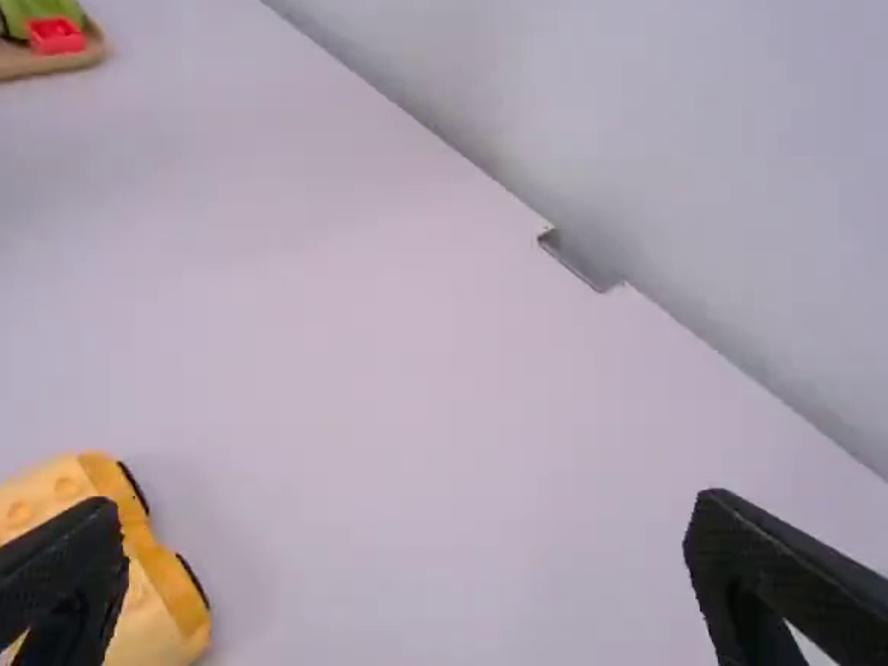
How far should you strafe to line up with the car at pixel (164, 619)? Left by 8.1 centimeters.
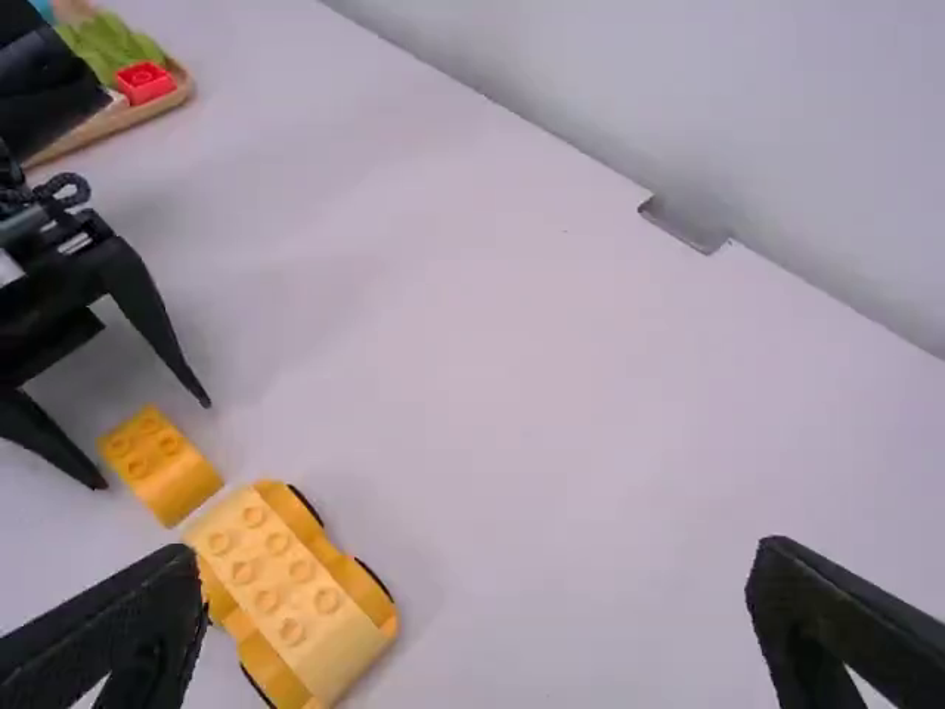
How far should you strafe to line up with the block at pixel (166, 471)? Left by 14.4 centimeters.
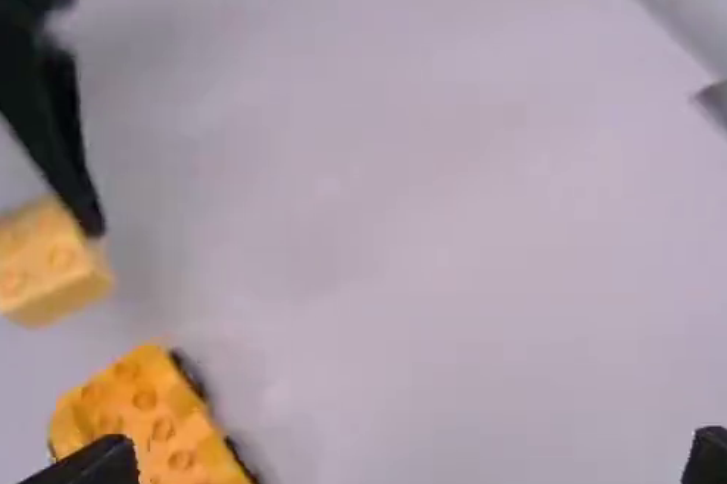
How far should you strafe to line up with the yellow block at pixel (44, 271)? Left by 13.2 centimeters.
